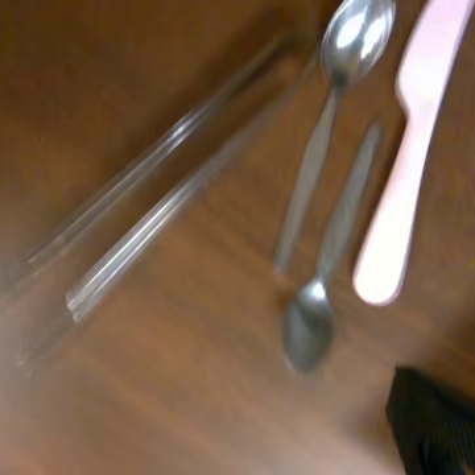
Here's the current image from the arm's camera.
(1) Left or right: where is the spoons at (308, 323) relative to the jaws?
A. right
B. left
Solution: A.
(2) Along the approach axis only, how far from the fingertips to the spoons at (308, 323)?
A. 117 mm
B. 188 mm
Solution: A.
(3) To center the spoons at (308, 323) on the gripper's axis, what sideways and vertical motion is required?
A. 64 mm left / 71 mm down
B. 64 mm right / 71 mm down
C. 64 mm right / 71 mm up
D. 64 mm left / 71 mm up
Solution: B.
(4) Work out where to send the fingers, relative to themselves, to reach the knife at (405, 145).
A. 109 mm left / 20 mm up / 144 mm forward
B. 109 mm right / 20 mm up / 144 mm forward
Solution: B.
